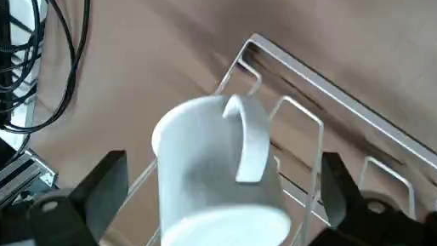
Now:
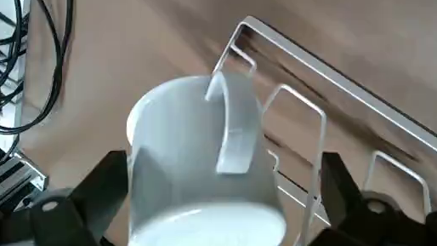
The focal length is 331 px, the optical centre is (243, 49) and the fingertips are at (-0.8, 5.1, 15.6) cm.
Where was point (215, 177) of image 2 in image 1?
[235, 188]
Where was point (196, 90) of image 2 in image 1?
[215, 109]
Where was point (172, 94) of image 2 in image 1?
[193, 113]
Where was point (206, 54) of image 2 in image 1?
[214, 67]
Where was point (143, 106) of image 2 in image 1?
[167, 123]
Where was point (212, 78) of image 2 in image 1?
[229, 99]
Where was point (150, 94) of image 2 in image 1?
[173, 112]
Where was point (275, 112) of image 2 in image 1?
[277, 119]
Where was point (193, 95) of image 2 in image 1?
[212, 114]
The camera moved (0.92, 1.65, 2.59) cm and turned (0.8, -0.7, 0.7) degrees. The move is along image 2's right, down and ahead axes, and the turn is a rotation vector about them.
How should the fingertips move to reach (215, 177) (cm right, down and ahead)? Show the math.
Match in image 1: (235, 188)
Lens distortion: small
Without the rotation = (235, 188) rotated by (-0.8, 0.7, -0.7) degrees = (241, 194)
Disparity in x = 241 - 215 = 26 px
Pixels from centre = 241 - 243 = -2 px
Depth = (focal length * move right - pixels from centre * move ahead) / disparity = (331 * 0.92 - (-2) * 2.59) / 26 = (304.52 - (-5.18)) / 26 = 309.7 / 26 = 11.9 cm
Right of the camera = (x - centre x) * depth / focal length = (215 - 243) * 11.9 / 331 = -1.0 cm
Down from the camera = (y - centre y) * depth / focal length = (177 - 49) * 11.9 / 331 = 4.6 cm
From the fingertips = (right, down, depth) - fingertips = (-1.0, 4.6, 11.9) - (-0.8, 5.1, 15.6) = (-0.2, -0.5, -3.7) cm
If I closed now, would that point be between the fingertips? maybe
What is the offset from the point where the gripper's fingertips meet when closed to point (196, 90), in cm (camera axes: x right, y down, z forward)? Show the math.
Match in image 1: (215, 109)
Lens distortion: small
Without the rotation = (215, 109) rotated by (-0.8, 0.7, -0.7) degrees = (220, 114)
Disparity in x = 220 - 196 = 24 px
Pixels from centre = 220 - 243 = -23 px
Depth = (focal length * move right - pixels from centre * move ahead) / disparity = (331 * 0.92 - (-23) * 2.59) / 24 = (304.52 - (-59.57)) / 24 = 364.09 / 24 = 15.2 cm
Right of the camera = (x - centre x) * depth / focal length = (196 - 243) * 15.2 / 331 = -2.2 cm
Down from the camera = (y - centre y) * depth / focal length = (90 - 49) * 15.2 / 331 = 1.9 cm
From the fingertips = (right, down, depth) - fingertips = (-2.2, 1.9, 15.2) - (-0.8, 5.1, 15.6) = (-1.4, -3.2, -0.4) cm
If I closed now, would that point be between the fingertips? no
